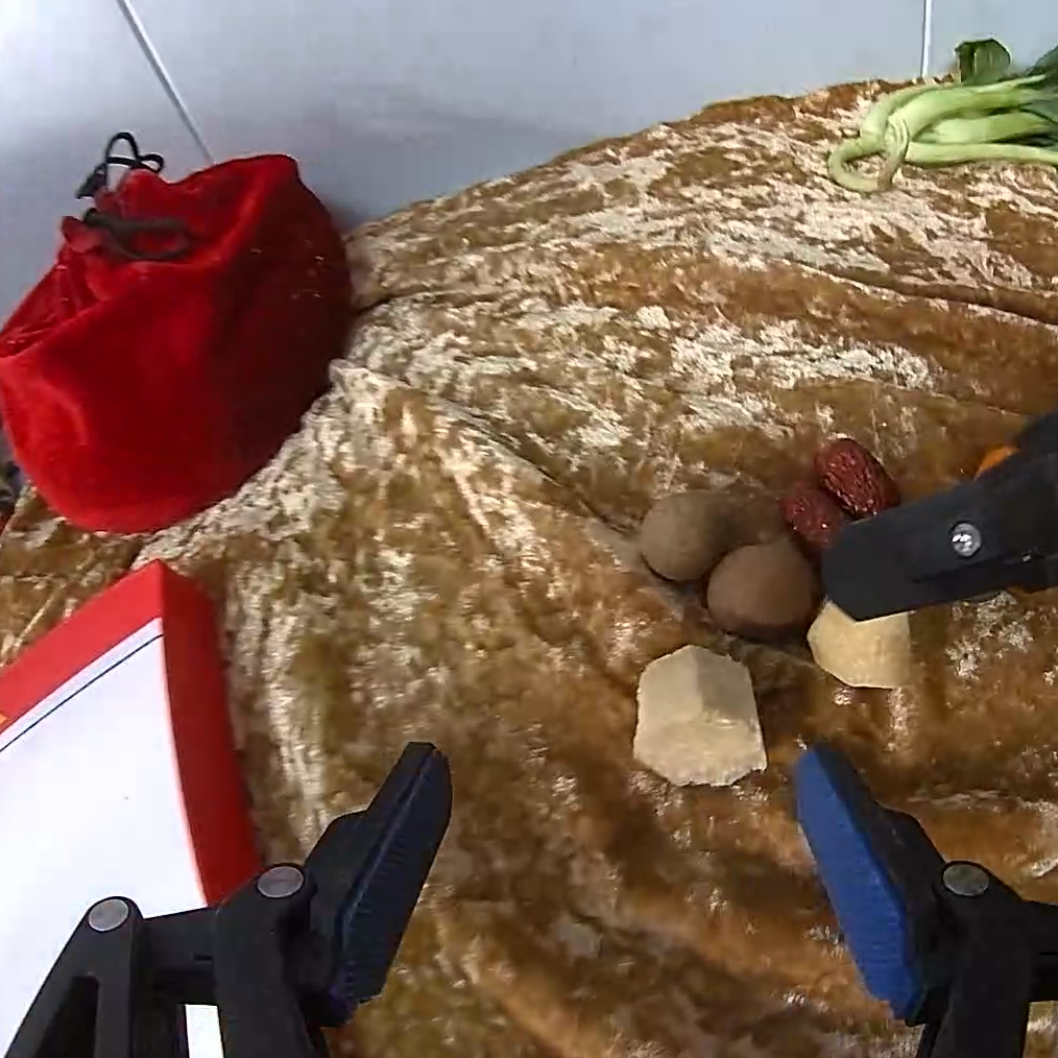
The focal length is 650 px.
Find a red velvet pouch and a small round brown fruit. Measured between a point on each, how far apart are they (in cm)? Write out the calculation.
Red velvet pouch: pixel (182, 334), depth ≈ 16.3 cm
Small round brown fruit: pixel (761, 593), depth ≈ 15.3 cm
Difference across the image ≈ 19.6 cm
Depth difference = 16.3 − 15.3 = 1.0 cm
Straight-line distance = √(difference across the image² + depth difference²) = √(19.6² + 1.0²) = 19.6 cm
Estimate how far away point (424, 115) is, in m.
0.245
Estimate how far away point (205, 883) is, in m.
0.115
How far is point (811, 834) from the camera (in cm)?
10.1
